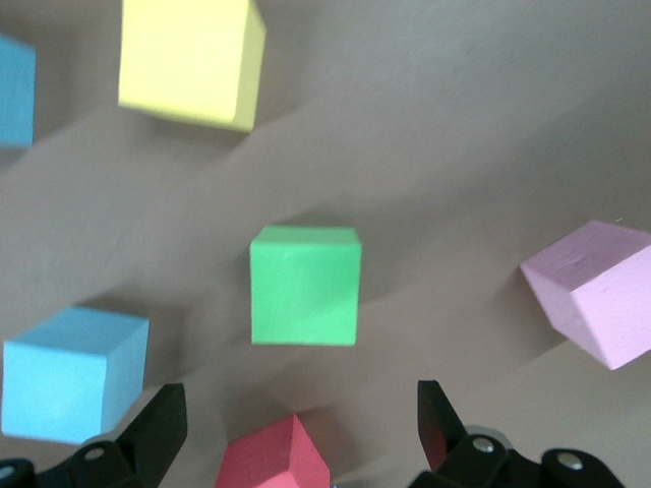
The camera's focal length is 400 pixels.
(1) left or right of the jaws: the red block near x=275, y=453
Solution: Left.
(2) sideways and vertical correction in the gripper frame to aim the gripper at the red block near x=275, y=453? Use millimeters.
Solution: Left by 24 mm, down by 95 mm.
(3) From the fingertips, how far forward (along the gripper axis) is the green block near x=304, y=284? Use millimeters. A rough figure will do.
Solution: 62 mm.
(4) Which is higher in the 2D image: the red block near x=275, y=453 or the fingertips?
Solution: The fingertips.
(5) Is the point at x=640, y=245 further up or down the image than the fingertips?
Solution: Up.
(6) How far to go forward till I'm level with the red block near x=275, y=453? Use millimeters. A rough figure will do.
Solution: 94 mm.
